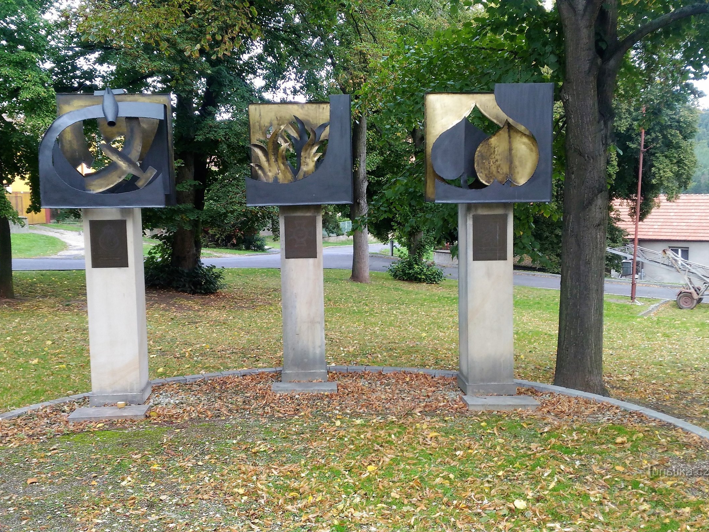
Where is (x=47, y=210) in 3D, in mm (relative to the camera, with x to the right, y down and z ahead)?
(-21303, -3813, 42428)

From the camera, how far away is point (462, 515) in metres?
4.21

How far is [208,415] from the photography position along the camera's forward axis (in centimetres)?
618

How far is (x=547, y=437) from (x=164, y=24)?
30.6 feet

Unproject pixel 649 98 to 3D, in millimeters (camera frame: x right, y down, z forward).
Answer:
(4996, -2842, 10853)

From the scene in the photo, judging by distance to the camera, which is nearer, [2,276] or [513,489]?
[513,489]

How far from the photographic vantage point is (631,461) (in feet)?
16.8

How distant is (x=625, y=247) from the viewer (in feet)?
97.3

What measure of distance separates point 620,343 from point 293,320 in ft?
28.0

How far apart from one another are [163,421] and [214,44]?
9.61 metres

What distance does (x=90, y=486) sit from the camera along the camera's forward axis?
14.9ft

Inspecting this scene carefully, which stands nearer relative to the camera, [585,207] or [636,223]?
[585,207]

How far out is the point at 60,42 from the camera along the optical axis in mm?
13021

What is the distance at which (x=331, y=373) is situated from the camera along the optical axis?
773cm

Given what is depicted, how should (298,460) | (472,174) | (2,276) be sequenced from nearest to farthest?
(298,460)
(472,174)
(2,276)

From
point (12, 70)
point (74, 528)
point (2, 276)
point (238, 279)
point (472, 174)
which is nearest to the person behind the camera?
point (74, 528)

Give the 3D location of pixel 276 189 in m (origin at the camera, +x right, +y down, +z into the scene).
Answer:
(-0.85, -0.83, 6.75)

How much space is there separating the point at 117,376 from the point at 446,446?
3.44 m

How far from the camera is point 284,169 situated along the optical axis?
6.89 metres

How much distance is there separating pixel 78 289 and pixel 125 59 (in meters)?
6.38

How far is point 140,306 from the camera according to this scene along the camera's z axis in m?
6.48

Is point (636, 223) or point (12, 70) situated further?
point (636, 223)

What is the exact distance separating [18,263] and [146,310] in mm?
11952
